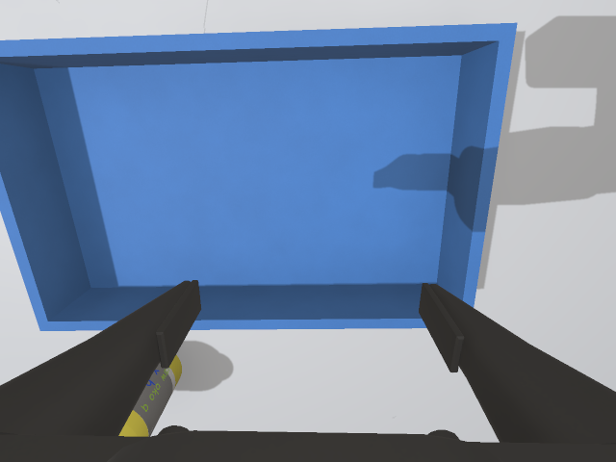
**To center the point at (417,93) on the gripper's axis, what sideways and vertical motion is required?**
Shift it 68 millimeters to the right and 67 millimeters up.

**How much up or down, in gripper terms, separates the jaws' aim from the tray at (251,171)?**
Shift 17 millimeters up to line up.

**Forward distance along the approach axis, fingertips to the tray?**
141 millimeters from the fingertips.

**The tray is on the left or the right of the end effector?**
I'd say left.

